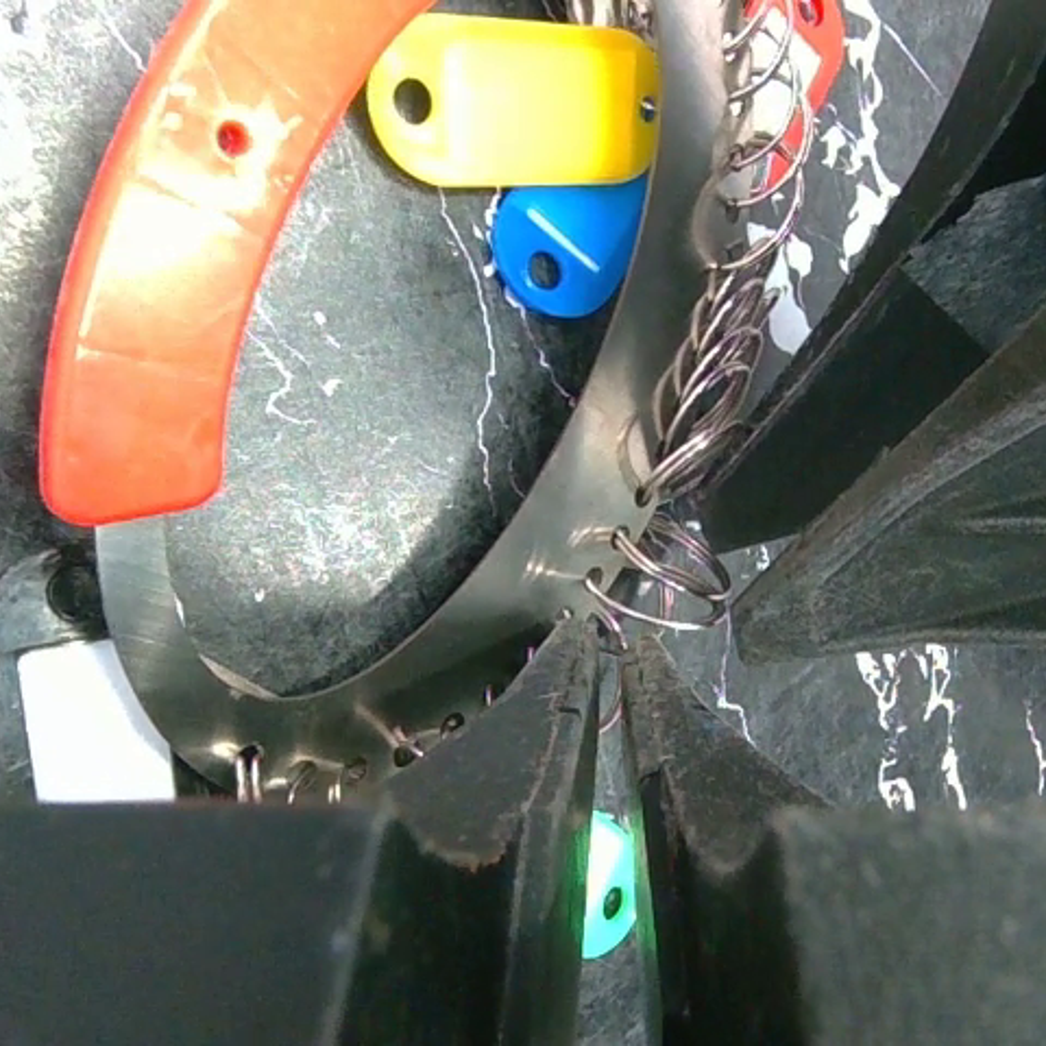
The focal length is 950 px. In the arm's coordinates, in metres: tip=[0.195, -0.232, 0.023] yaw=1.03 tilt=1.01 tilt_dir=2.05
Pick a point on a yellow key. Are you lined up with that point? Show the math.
Yellow key: pixel (511, 103)
Going straight down, the gripper lands at: (565, 635)
Offset right in the picture: about -0.016 m
Offset up in the picture: about 0.080 m
Picture right, in the arm's axes = (cos(yaw), sin(yaw)) = (cos(1.03), sin(1.03)) = (0.515, 0.857)
Picture up, in the arm's axes = (-sin(yaw), cos(yaw)) = (-0.857, 0.515)
Move = offset right * picture right + offset up * picture up = -0.016 * (0.515, 0.857) + 0.080 * (-0.857, 0.515) = (-0.077, 0.027) m
Goal = tip + move = (0.195, -0.232) + (-0.077, 0.027) = (0.118, -0.205) m
Length of the move = sqrt((-0.077)^2 + 0.027^2) = 0.082 m
Lined up (within 0.02 m)? 0.082 >= 0.02, so no
